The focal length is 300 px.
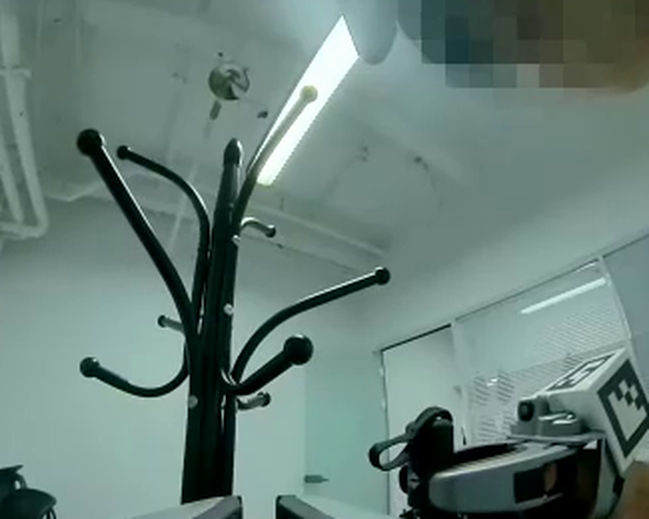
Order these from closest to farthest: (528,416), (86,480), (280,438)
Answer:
(528,416) < (86,480) < (280,438)

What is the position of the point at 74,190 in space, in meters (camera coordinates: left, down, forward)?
(2.111, -0.754, 2.158)

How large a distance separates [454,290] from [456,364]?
731mm

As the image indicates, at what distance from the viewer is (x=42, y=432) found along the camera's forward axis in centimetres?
133.8

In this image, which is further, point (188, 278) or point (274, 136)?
point (188, 278)

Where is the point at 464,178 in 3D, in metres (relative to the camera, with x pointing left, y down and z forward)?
(-1.458, -0.880, 3.234)

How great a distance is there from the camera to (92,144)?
196mm

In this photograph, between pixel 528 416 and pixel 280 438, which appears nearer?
pixel 528 416

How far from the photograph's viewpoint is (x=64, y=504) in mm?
1149

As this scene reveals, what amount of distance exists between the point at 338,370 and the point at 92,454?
263.1 cm

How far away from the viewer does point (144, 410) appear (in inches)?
74.86

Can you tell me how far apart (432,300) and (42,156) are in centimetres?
416.5

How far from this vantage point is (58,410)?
1.497 metres

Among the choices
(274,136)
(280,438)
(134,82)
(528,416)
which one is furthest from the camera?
(280,438)

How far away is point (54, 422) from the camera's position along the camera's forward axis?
56.42 inches

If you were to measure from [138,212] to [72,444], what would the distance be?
246.3cm

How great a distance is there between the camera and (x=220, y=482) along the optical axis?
0.710 feet

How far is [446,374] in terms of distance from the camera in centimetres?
282.3

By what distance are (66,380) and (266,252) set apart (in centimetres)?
249.9

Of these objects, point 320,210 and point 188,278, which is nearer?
point 188,278

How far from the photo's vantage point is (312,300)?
0.349 m

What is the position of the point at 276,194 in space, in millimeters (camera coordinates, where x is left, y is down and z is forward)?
(503, -718, 3348)

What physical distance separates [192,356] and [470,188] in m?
3.532
